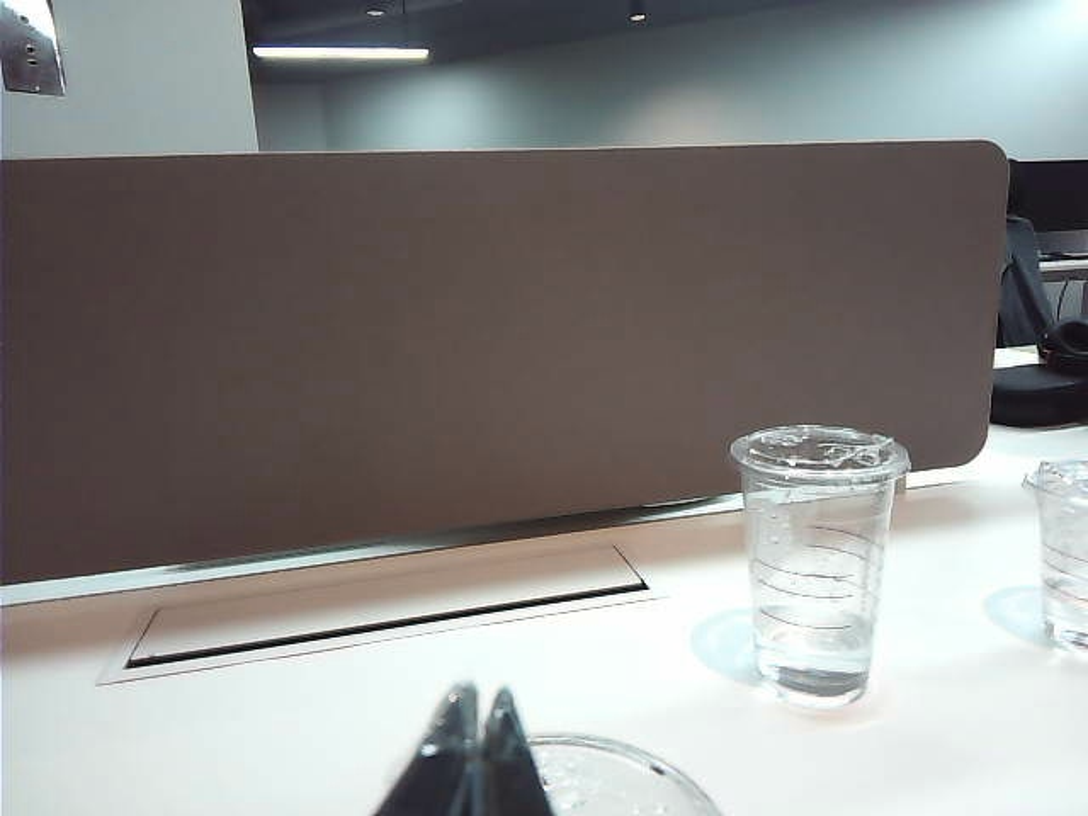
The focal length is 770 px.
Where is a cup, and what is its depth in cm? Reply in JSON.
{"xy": [818, 483], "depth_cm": 41.8}
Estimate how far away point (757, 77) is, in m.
4.17
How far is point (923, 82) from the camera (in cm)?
381.0
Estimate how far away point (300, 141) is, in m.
4.80
